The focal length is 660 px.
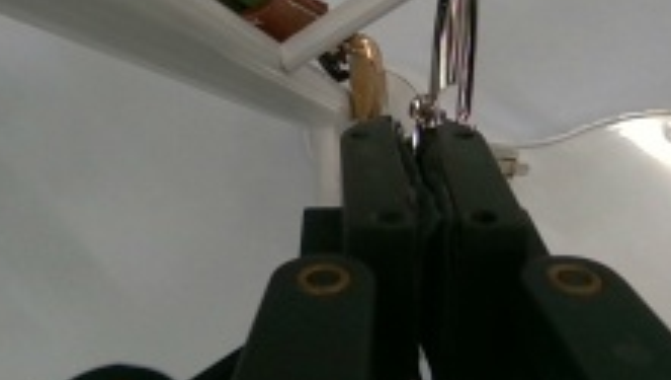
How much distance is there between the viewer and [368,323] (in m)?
0.066

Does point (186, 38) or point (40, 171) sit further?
point (40, 171)

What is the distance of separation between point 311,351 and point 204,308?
27.4cm

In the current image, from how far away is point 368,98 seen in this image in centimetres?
23.6

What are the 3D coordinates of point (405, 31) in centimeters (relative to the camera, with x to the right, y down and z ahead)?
(3.2, -7.3, 29.9)

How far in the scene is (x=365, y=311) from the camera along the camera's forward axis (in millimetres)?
68

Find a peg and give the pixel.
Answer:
(353, 10)

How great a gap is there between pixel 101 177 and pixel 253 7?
20.7 cm

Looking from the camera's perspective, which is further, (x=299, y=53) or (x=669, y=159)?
(x=669, y=159)

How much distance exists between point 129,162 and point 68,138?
0.133 feet

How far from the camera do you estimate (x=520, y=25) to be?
284 mm

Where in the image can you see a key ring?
(459, 22)

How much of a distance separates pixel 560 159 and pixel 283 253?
0.132 meters

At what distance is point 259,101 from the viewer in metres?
0.179

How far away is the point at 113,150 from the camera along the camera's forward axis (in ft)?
1.132

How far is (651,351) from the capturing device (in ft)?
0.201

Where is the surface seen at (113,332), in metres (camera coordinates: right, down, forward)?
(-0.111, 0.071, 0.341)

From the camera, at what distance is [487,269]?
0.262 ft

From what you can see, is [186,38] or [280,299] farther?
[186,38]
